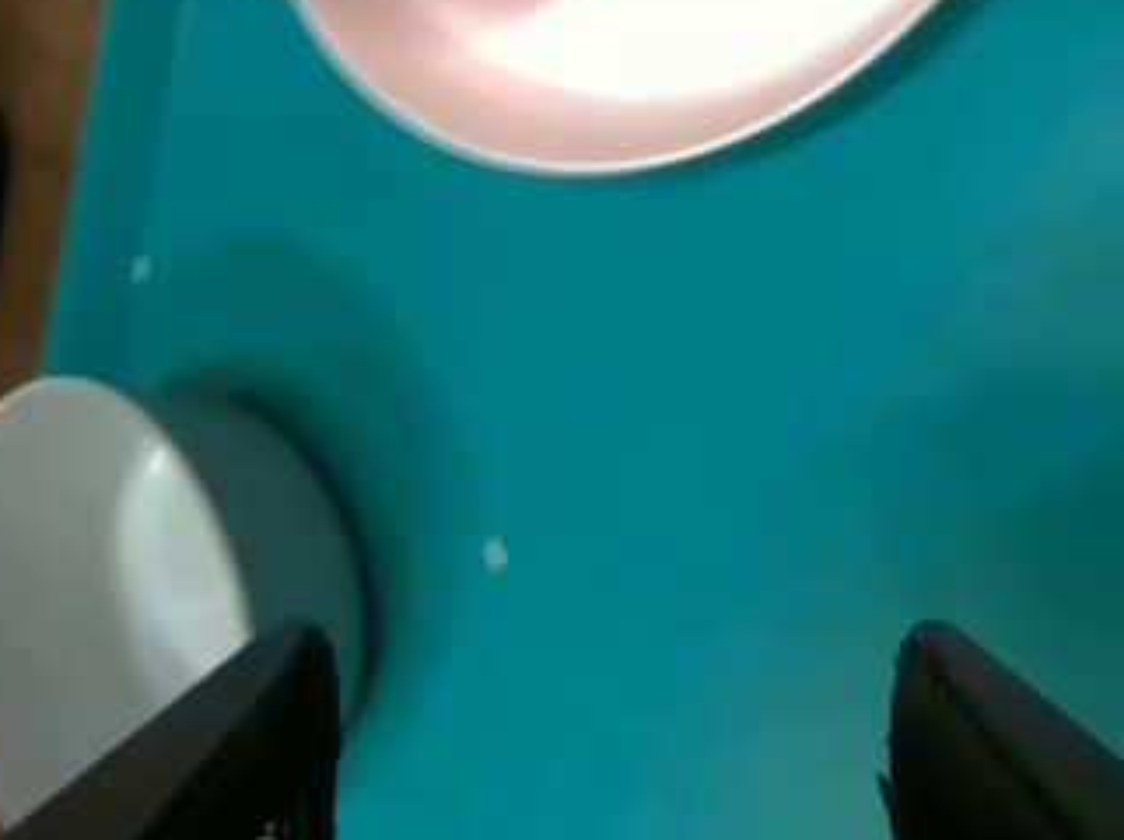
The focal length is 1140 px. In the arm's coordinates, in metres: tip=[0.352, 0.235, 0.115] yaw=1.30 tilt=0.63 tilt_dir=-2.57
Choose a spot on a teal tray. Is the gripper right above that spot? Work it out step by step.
Teal tray: pixel (1006, 362)
Spot straight below the gripper: (941, 447)
Gap right in the image ≈ 0.011 m
Gap up in the image ≈ 0.016 m
Image right, in the arm's axes = (cos(yaw), sin(yaw)) = (cos(1.30), sin(1.30)) = (0.267, 0.964)
Image up, in the arm's axes = (-sin(yaw), cos(yaw)) = (-0.964, 0.267)
Move = gap right · image right + gap up · image up = 0.011 · (0.267, 0.964) + 0.016 · (-0.964, 0.267) = (-0.012, 0.015) m
Goal = tip + move = (0.352, 0.235) + (-0.012, 0.015) = (0.340, 0.250) m
Length of the move = √((-0.012)² + 0.015²) = 0.019 m
Lined up (within 0.02 m)? 0.019 < 0.02, so yes
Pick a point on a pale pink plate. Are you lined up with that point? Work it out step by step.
Pale pink plate: pixel (656, 29)
Spot straight below the gripper: (941, 447)
Gap right in the image ≈ -0.053 m
Gap up in the image ≈ 0.077 m
Image right, in the arm's axes = (cos(yaw), sin(yaw)) = (cos(1.30), sin(1.30)) = (0.267, 0.964)
Image up, in the arm's axes = (-sin(yaw), cos(yaw)) = (-0.964, 0.267)
Move = gap right · image right + gap up · image up = -0.053 · (0.267, 0.964) + 0.077 · (-0.964, 0.267) = (-0.088, -0.031) m
Goal = tip + move = (0.352, 0.235) + (-0.088, -0.031) = (0.264, 0.204) m
Length of the move = √((-0.088)² + (-0.031)²) = 0.093 m
Lined up (within 0.02 m)? 0.093 ≥ 0.02, so no
